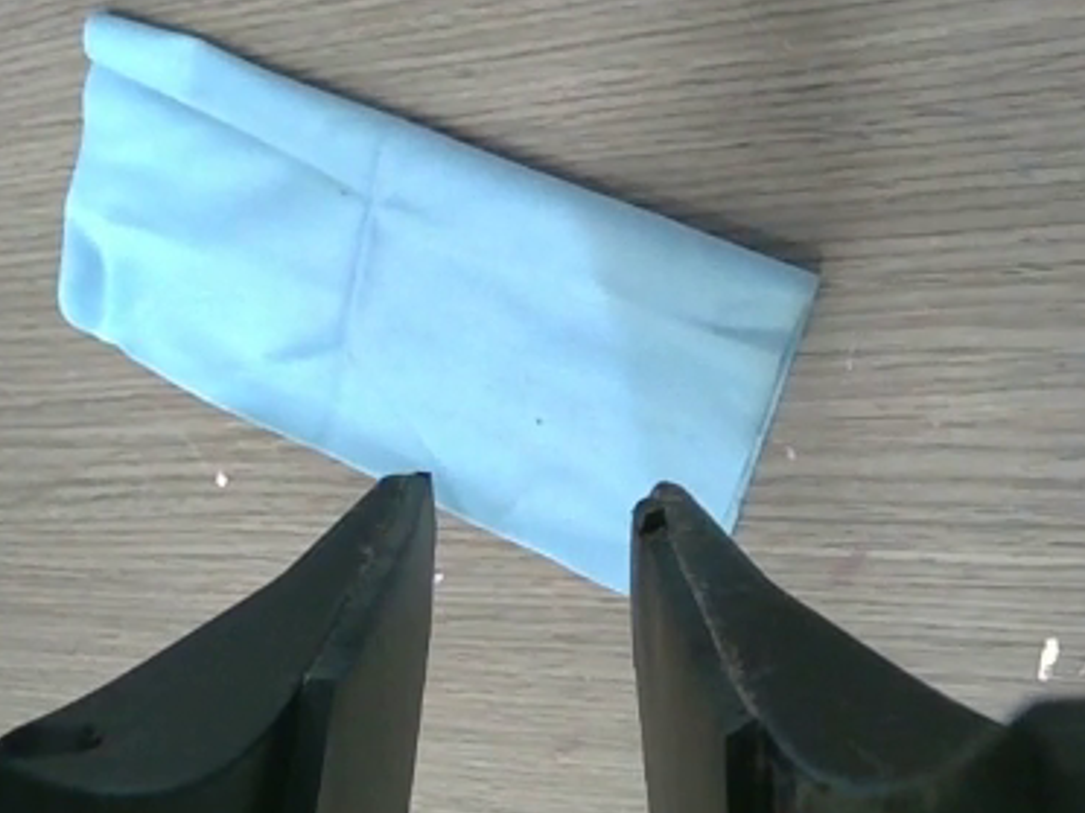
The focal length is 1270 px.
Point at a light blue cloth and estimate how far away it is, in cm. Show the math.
Location: (473, 324)
Endpoints: (71, 186), (755, 447)
Size in the image = √((755 - 71)² + (447 - 186)²) = 732 px
Actual size ≈ 13.6 cm
Distance from the camera = focal length × actual size / size in the image = 1270 × 13.6 / 732 = 23.6 cm
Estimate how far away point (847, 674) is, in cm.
8.6
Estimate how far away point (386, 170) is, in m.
0.214
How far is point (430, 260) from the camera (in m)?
0.218
